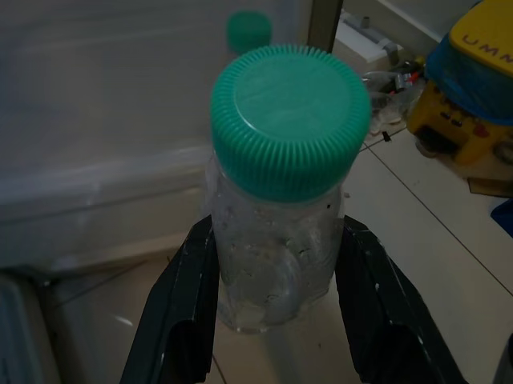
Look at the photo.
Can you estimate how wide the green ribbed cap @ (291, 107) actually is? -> 3.2 cm
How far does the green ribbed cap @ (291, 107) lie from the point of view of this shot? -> 6.7 cm
